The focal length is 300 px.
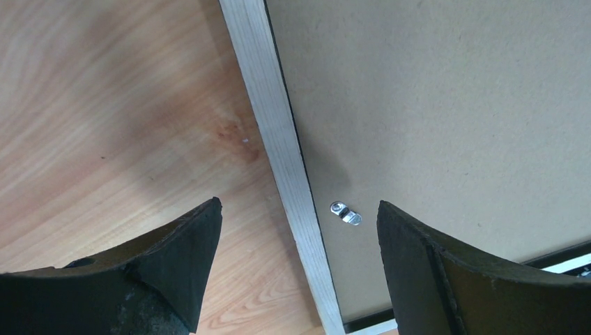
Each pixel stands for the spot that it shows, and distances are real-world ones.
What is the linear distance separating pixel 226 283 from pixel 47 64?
153 mm

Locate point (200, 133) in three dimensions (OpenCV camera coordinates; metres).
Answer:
(-0.049, -0.018, 0.145)

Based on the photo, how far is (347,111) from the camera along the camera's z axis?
155 millimetres

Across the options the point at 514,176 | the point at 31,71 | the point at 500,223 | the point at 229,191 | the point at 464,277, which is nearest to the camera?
the point at 464,277

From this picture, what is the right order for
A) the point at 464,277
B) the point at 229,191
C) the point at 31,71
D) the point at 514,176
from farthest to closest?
the point at 514,176, the point at 229,191, the point at 31,71, the point at 464,277

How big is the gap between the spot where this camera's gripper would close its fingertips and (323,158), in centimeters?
3.2

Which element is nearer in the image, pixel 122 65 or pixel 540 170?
pixel 122 65

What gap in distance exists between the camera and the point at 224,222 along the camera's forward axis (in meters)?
0.17

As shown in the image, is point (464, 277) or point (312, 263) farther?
point (312, 263)

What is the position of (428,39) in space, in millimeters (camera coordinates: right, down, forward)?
(61, -63, 144)

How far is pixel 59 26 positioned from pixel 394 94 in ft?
0.48

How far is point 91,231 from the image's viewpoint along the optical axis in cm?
16.0

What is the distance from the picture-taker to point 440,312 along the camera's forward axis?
82 millimetres

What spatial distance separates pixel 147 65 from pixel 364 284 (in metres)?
0.20

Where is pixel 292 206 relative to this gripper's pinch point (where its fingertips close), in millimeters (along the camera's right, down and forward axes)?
(-3, 2, 10)

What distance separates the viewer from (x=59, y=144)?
0.439 feet

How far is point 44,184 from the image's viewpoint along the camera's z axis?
0.14 metres

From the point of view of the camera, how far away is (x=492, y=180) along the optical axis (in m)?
0.20

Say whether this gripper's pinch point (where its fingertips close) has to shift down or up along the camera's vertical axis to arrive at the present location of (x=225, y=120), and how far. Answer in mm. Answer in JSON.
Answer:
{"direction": "up", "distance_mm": 41}

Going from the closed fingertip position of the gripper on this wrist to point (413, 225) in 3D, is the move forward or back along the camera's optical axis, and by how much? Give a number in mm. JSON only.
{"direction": "back", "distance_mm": 42}

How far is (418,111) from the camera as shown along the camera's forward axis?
0.538ft

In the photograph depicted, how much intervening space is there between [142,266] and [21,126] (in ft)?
0.34

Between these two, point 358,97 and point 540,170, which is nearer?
point 358,97

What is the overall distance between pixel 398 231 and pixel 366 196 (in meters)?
0.07

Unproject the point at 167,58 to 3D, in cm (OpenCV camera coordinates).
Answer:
(-5.6, -4.7, 12.6)

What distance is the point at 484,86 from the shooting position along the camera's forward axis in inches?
6.48

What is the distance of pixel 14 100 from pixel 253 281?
159mm
